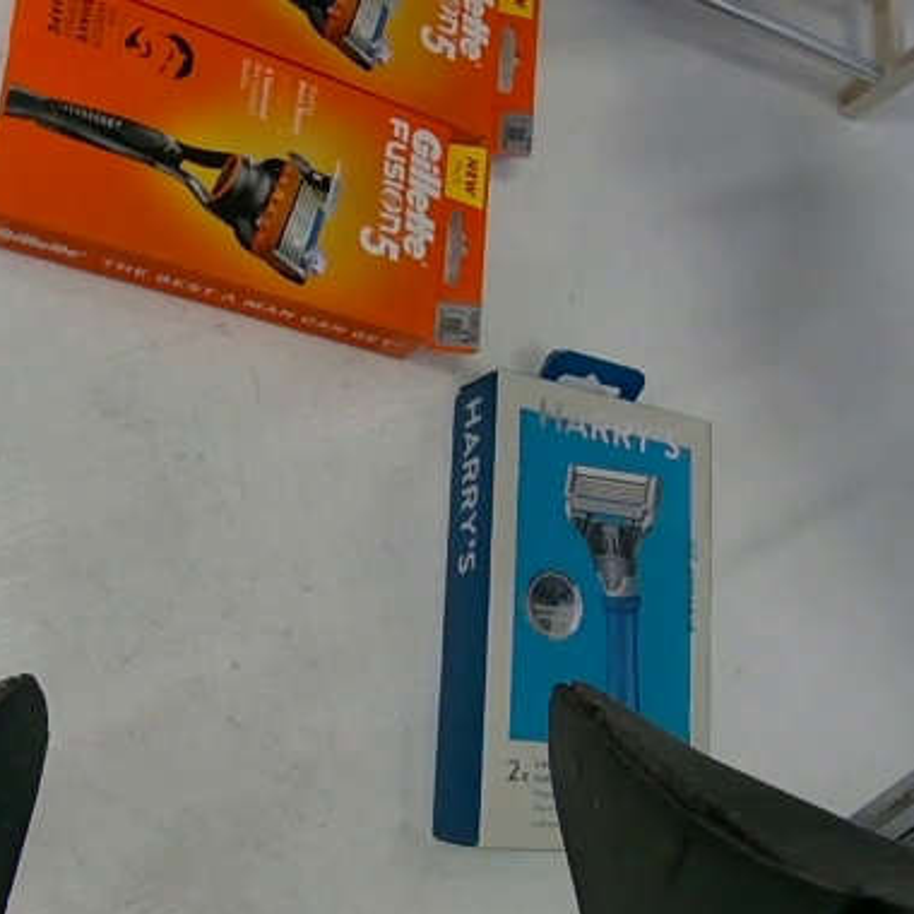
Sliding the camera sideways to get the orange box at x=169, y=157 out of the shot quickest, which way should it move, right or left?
Right.
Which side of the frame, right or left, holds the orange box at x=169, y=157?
Left.
